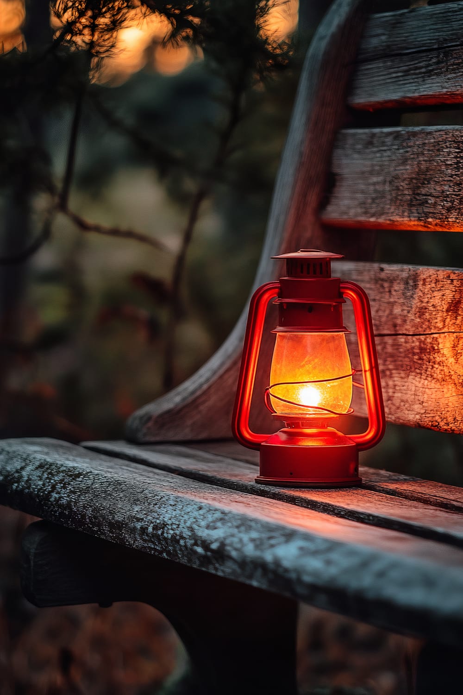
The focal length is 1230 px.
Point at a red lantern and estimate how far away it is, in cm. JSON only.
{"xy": [309, 376], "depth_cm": 128.5}
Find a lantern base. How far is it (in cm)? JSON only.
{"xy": [308, 459], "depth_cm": 126.9}
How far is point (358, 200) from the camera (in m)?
1.499
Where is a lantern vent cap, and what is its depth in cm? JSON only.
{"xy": [309, 254], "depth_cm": 127.9}
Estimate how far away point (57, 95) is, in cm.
172.7
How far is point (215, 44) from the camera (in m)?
1.689
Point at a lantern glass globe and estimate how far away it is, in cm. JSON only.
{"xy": [310, 374], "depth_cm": 128.5}
